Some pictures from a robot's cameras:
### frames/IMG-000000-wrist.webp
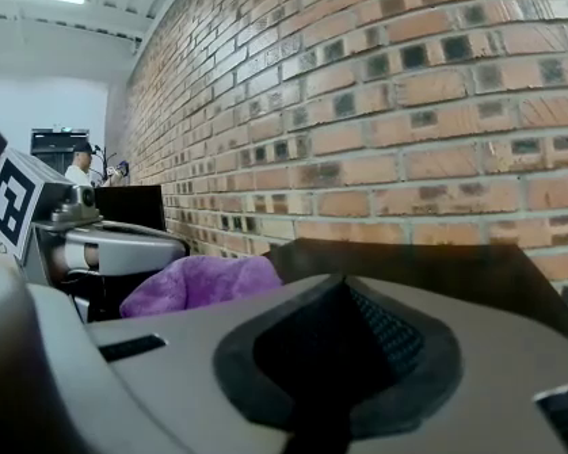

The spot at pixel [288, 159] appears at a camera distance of 439 mm.
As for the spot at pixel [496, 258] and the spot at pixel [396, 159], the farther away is the spot at pixel [396, 159].
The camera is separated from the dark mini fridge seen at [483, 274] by 170 mm.
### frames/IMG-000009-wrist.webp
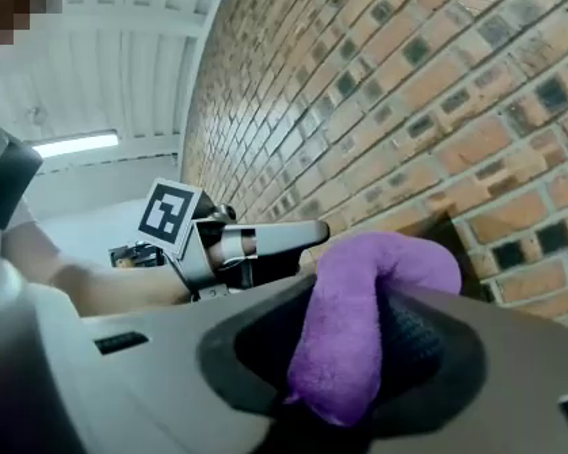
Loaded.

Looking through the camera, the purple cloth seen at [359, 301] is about 87 mm away.
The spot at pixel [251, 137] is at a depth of 729 mm.
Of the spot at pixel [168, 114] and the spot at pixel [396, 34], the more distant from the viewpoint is the spot at pixel [168, 114].
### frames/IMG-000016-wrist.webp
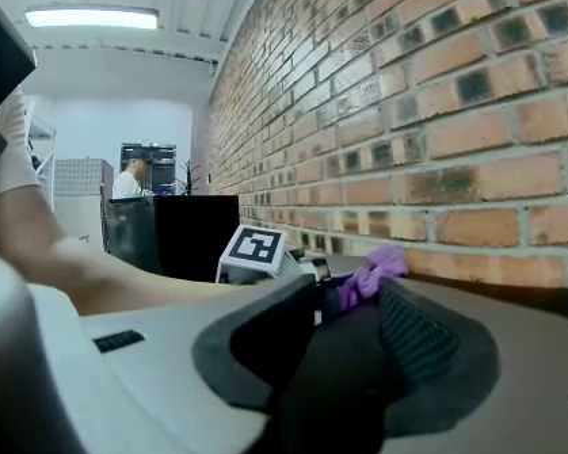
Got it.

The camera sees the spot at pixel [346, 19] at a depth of 294 mm.
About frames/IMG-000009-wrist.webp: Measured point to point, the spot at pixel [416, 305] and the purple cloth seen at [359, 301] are 26 mm apart.
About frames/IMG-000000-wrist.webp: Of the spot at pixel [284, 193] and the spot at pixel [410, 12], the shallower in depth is the spot at pixel [410, 12].
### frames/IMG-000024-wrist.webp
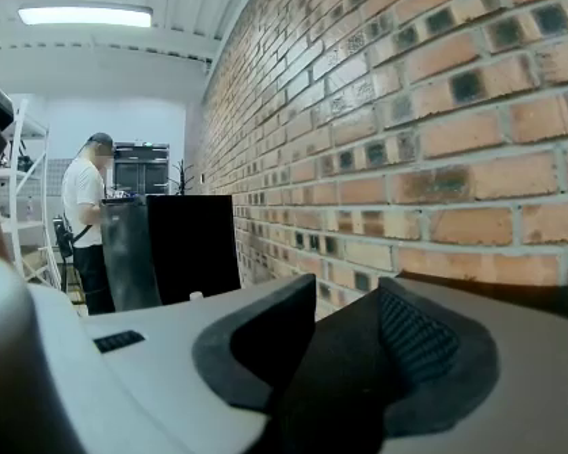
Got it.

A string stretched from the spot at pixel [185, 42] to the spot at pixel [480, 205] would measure 2768 mm.
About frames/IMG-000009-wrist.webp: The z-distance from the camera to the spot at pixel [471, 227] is 237 mm.
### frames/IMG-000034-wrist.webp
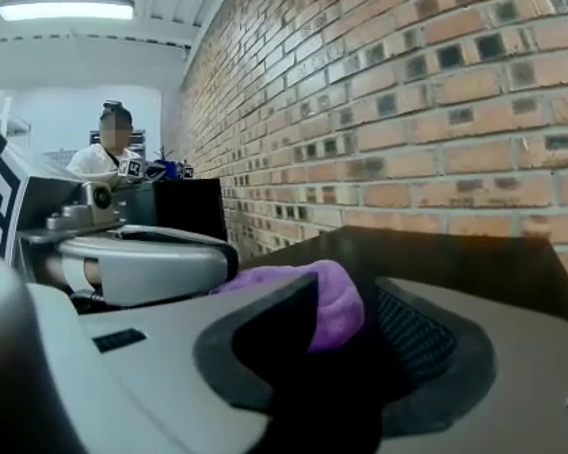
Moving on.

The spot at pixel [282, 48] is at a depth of 527 mm.
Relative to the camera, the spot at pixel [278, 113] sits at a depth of 617 mm.
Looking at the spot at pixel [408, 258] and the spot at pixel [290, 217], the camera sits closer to the spot at pixel [408, 258].
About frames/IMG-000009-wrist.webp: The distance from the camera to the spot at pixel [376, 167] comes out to 347 mm.
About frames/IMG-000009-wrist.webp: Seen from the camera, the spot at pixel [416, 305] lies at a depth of 68 mm.
